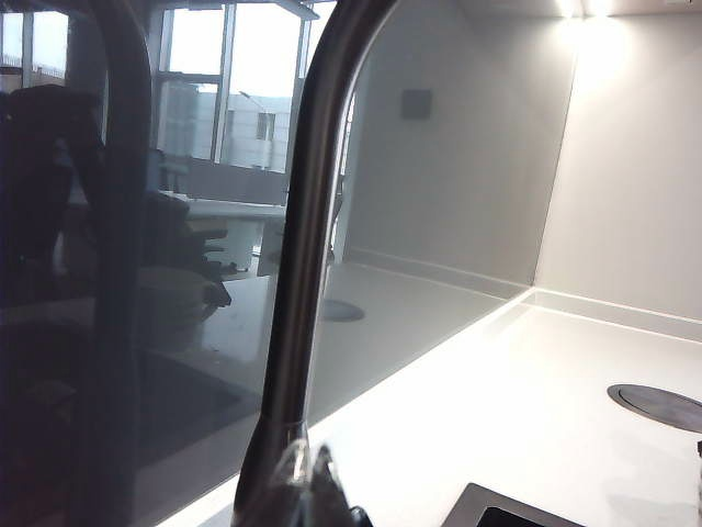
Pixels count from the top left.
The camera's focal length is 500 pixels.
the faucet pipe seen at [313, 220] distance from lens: 239 millimetres.
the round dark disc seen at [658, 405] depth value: 749 millimetres.
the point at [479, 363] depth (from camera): 860 millimetres.
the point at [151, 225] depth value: 266 millimetres.
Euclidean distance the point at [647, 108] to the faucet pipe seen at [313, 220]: 1142 millimetres.
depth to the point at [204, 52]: 271 millimetres.
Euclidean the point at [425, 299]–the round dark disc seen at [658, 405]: 404 millimetres.
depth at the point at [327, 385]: 485 millimetres.
